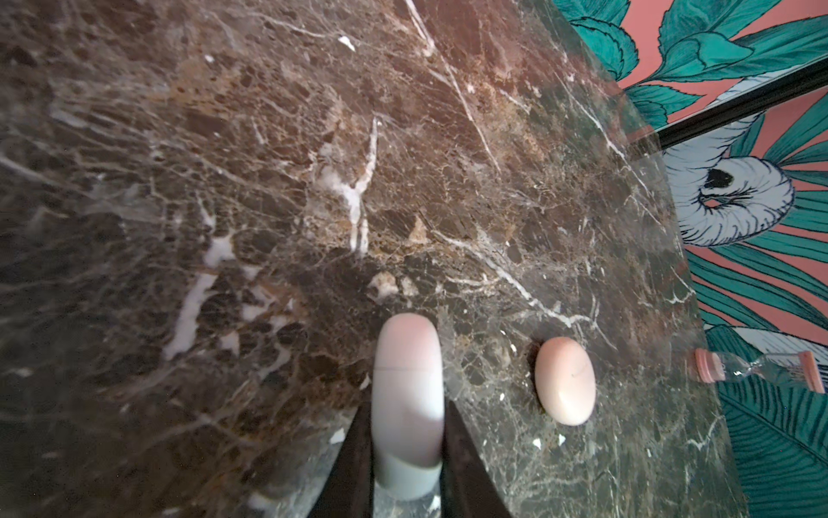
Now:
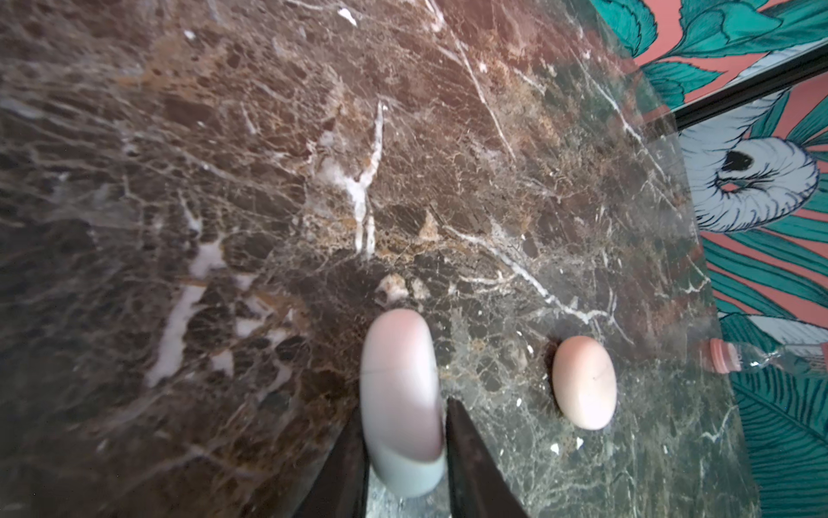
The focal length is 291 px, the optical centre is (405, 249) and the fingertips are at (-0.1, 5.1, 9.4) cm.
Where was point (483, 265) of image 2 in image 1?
[469, 267]
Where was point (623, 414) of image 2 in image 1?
[606, 416]
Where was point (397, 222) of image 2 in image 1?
[389, 225]
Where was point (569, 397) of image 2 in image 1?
[551, 394]
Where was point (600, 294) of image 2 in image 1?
[582, 300]
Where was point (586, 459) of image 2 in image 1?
[568, 455]
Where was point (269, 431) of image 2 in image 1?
[269, 406]
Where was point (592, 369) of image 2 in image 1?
[572, 367]
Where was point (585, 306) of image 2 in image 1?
[568, 311]
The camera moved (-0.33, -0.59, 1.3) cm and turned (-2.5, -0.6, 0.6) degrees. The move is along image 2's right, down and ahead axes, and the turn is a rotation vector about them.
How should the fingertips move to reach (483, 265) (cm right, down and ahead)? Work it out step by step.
Match in image 1: (469, 267)
Lens distortion: small
Without the rotation = (469, 267) rotated by (2.5, 0.6, -0.6) degrees = (472, 254)
Disparity in x = 472 - 483 = -11 px
Pixels from centre = 472 - 405 = 67 px
Depth = (focal length × move right - pixels from centre × move ahead) / disparity = (291 × (-0.33) - 67 × 1.3) / (-11) = (-96.03 - 87.1) / (-11) = -183.13 / (-11) = 16.6 cm
Right of the camera = (x - centre x) × depth / focal length = (483 - 405) × 16.6 / 291 = 4.4 cm
Down from the camera = (y - centre y) × depth / focal length = (265 - 249) × 16.6 / 291 = 0.9 cm
From the fingertips = (right, down, depth) - fingertips = (4.4, 0.9, 16.6) - (-0.1, 5.1, 9.4) = (4.5, -4.2, 7.2) cm
Would closing now pinch that exact spot? no
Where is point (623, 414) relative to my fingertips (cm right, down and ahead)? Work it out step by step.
Match in image 1: (606, 416)
Lens distortion: small
Without the rotation = (606, 416) rotated by (2.5, 0.6, -0.6) degrees = (607, 399)
Disparity in x = 607 - 623 = -16 px
Pixels from centre = 607 - 405 = 202 px
Depth = (focal length × move right - pixels from centre × move ahead) / disparity = (291 × (-0.33) - 202 × 1.3) / (-16) = (-96.03 - 262.6) / (-16) = -358.63 / (-16) = 22.4 cm
Right of the camera ≈ 16.9 cm
Down from the camera ≈ 11.9 cm
From the fingertips = (right, down, depth) - fingertips = (16.9, 11.9, 22.4) - (-0.1, 5.1, 9.4) = (17.0, 6.8, 13.0) cm
Would closing now pinch that exact spot? no
